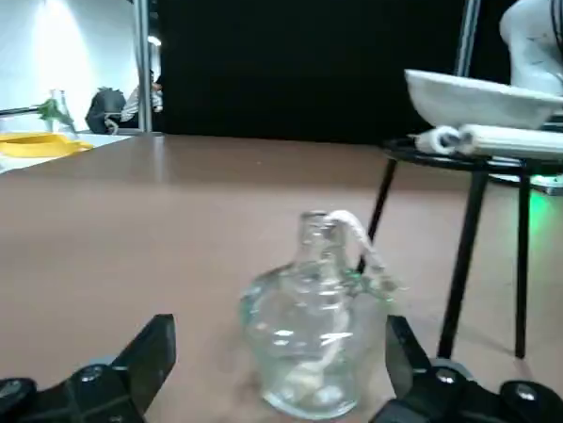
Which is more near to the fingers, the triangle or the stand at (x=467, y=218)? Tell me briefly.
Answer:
Nearer: the stand
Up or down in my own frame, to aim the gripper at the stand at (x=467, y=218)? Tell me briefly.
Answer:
Go up.
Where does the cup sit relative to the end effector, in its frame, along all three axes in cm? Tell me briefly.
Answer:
You'd move 7.3cm to the right, 9.0cm up and 1.2cm back.
